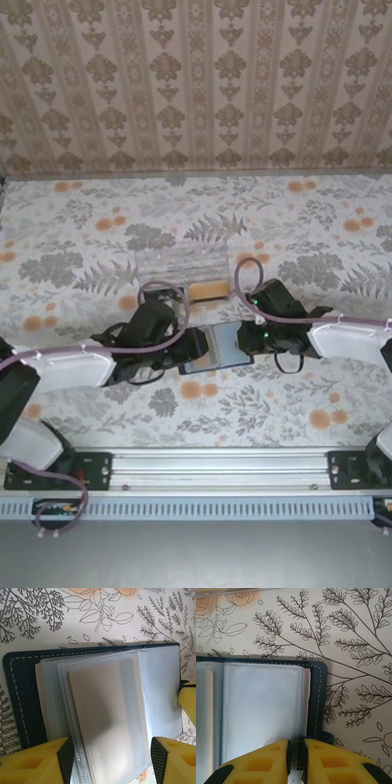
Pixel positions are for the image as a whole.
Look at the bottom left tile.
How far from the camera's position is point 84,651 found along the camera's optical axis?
4.15 inches

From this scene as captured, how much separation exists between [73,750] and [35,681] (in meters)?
0.045

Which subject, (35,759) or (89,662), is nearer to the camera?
(35,759)

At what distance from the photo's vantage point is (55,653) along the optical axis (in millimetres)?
94

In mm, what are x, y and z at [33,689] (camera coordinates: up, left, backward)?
(-2, 34, -87)

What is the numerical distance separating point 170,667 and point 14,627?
0.128 meters

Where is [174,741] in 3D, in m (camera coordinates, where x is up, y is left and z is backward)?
(-0.028, -0.039, -0.078)

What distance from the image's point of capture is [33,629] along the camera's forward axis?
0.292 feet

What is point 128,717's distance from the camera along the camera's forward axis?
11.3 centimetres

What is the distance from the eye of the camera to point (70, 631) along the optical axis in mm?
100

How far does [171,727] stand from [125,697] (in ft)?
0.255

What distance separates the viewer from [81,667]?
9.1 cm

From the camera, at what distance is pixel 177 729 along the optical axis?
16.3 cm

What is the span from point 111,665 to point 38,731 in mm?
58

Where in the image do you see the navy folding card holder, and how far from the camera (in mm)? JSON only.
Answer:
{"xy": [19, 711], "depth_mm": 86}

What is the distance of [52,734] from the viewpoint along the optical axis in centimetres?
9.0

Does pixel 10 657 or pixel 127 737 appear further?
pixel 127 737
